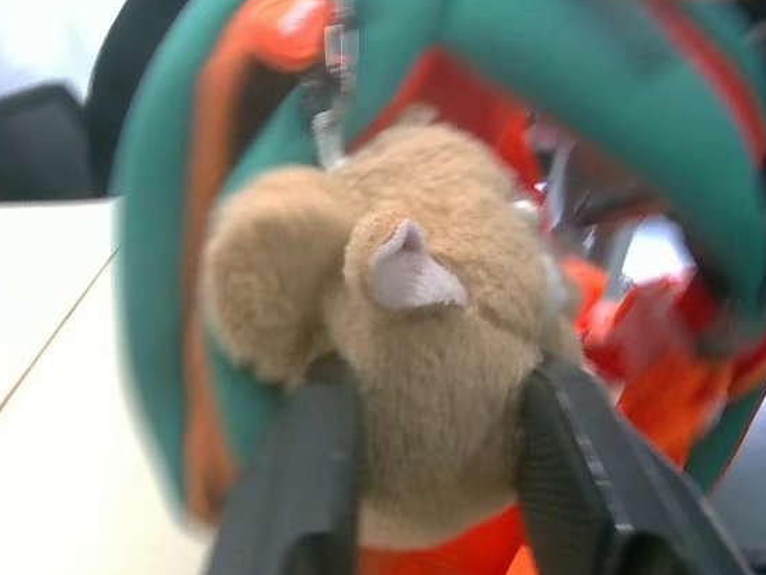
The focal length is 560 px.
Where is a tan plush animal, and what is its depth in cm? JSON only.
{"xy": [397, 261], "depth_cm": 8.0}
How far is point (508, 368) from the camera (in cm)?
8.5
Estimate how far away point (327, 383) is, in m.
0.08
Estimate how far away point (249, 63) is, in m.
0.10
